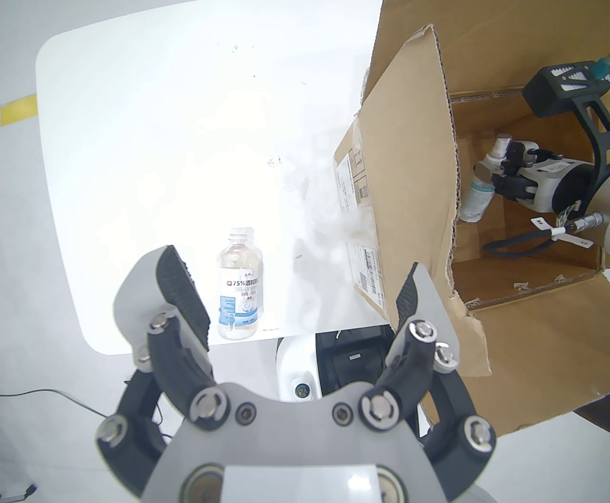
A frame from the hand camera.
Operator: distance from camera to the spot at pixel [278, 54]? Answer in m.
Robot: 0.360 m
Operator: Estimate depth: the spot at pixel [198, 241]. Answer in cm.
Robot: 39.6 cm
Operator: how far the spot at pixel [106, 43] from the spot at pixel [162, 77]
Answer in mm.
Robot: 121 mm
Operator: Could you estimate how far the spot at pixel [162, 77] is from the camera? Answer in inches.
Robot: 14.1 in
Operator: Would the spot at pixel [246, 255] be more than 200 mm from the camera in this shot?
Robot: yes
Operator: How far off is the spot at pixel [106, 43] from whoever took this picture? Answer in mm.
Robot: 345 mm
